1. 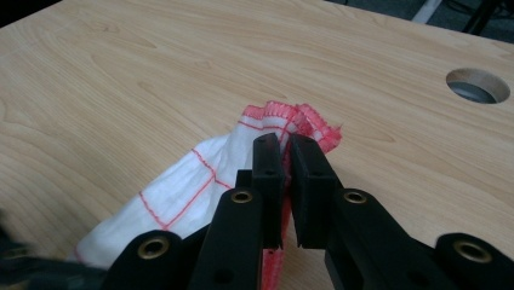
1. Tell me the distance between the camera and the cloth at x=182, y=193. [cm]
18.1 centimetres.
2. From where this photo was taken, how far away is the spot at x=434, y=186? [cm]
18.3 centimetres.
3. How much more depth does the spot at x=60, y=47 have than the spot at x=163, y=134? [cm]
10.0 centimetres.
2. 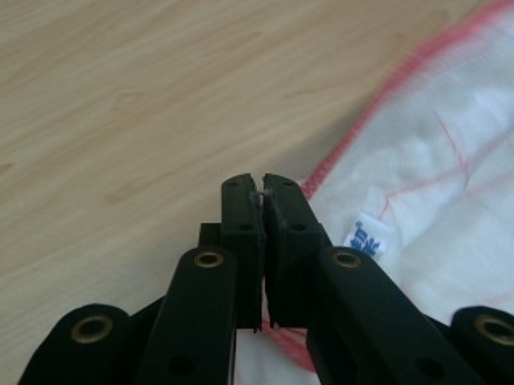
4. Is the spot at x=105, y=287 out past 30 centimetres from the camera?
Nope.
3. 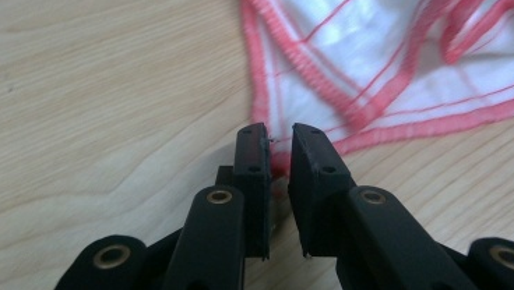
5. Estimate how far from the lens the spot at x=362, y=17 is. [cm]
14.4 centimetres.
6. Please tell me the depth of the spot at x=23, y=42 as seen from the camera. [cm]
14.8 centimetres.
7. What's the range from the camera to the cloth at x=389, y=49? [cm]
13.8 centimetres.
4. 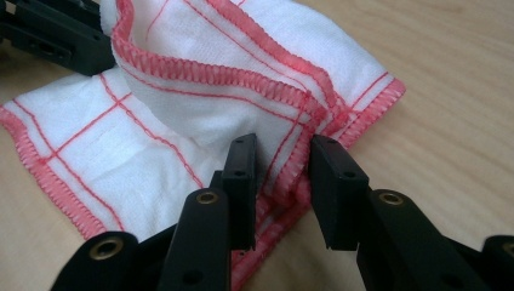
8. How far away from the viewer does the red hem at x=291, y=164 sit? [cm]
9.4 centimetres.
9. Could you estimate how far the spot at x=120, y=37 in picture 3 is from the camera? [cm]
14.8 centimetres.
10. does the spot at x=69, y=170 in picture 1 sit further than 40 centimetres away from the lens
Nope.
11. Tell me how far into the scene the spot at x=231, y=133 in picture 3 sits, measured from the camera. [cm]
12.3 centimetres.
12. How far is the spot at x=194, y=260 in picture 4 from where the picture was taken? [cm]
5.0 centimetres.
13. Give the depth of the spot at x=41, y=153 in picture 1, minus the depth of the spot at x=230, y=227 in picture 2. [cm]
14.3 centimetres.
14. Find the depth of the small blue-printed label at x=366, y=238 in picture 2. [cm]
13.3 centimetres.
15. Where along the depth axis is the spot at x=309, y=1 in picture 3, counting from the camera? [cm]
14.7 centimetres.
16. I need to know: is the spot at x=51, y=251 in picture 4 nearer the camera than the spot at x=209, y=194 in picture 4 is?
Nope.
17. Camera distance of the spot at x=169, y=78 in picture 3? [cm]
13.6 centimetres.
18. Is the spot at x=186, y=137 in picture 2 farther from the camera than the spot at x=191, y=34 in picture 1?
Nope.
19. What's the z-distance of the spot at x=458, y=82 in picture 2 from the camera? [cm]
15.2 centimetres.
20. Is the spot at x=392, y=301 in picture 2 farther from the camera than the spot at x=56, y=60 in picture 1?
Nope.
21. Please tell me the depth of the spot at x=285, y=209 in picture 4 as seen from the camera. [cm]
9.6 centimetres.
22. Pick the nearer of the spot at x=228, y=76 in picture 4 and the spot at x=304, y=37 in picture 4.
The spot at x=228, y=76 in picture 4.
